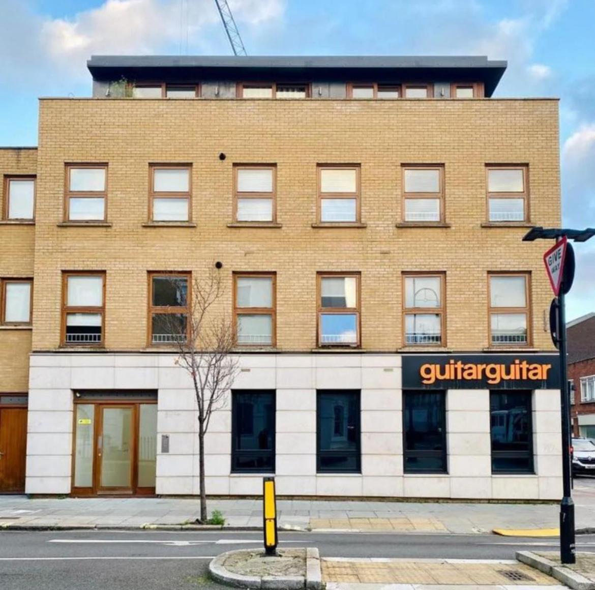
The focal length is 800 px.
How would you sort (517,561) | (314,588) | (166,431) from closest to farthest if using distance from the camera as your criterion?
1. (314,588)
2. (517,561)
3. (166,431)

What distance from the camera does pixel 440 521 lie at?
1703cm

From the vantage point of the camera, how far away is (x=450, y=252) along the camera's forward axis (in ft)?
68.8

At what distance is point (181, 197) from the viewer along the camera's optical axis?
69.8 ft

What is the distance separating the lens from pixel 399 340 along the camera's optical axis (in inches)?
814

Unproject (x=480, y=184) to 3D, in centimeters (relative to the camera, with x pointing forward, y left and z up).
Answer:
(2120, -484, 291)

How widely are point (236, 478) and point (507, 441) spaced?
23.0 feet

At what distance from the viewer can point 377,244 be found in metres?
21.0

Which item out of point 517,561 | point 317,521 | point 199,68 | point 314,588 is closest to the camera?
point 314,588

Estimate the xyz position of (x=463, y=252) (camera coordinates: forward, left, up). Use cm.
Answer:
(2095, -433, 111)

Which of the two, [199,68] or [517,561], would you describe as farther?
[199,68]

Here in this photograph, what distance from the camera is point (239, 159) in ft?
69.8

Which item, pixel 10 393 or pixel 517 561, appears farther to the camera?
pixel 10 393

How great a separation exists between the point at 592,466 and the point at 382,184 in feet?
59.7

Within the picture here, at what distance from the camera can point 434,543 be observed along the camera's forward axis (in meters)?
13.9

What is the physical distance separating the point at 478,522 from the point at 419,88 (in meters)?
13.4

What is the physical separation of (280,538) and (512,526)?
17.6 feet

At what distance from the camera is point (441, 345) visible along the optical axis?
20781 millimetres

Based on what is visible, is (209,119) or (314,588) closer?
(314,588)

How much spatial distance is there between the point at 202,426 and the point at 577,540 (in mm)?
7668

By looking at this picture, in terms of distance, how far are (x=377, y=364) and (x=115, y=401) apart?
6755 millimetres

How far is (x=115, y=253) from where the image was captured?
20859 millimetres

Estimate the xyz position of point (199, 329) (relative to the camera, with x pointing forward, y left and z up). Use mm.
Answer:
(20344, 2484, -871)
